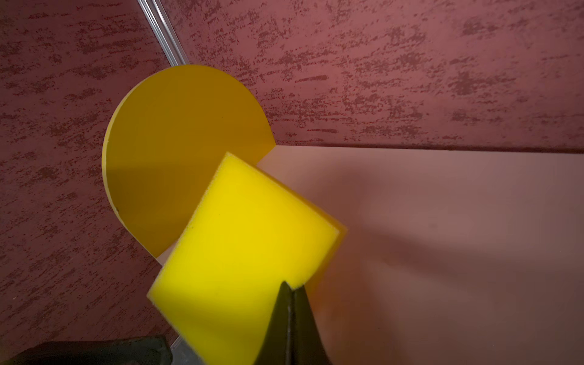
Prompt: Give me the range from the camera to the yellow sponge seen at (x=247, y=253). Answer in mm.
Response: 98 millimeters

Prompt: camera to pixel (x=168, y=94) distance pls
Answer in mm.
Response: 190 millimeters

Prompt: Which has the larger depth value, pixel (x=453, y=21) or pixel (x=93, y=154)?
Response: Pixel (x=93, y=154)

